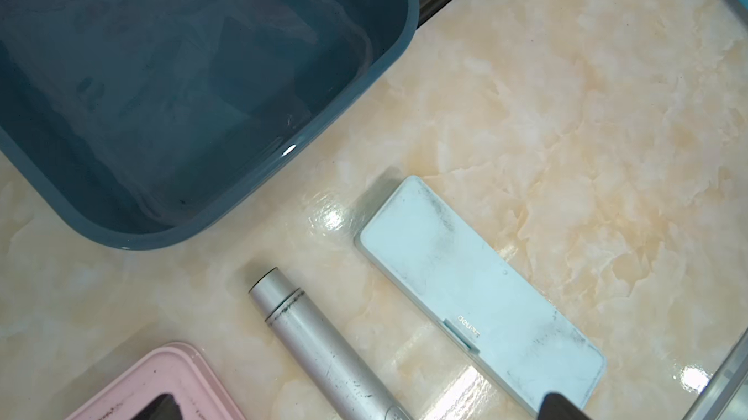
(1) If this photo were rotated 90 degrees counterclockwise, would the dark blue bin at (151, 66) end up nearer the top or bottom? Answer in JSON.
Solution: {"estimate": "bottom"}
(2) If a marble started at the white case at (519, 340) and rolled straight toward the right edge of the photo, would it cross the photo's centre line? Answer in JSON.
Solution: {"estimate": "no"}
